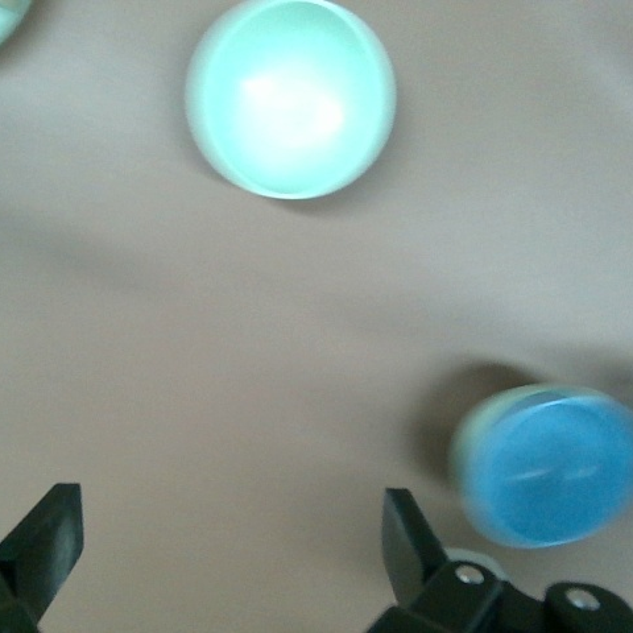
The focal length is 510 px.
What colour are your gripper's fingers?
Your gripper's fingers are black.
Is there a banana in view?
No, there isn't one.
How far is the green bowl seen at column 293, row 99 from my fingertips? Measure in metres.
0.337 meters
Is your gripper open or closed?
Your gripper is open, with a wide gap between its fingers.
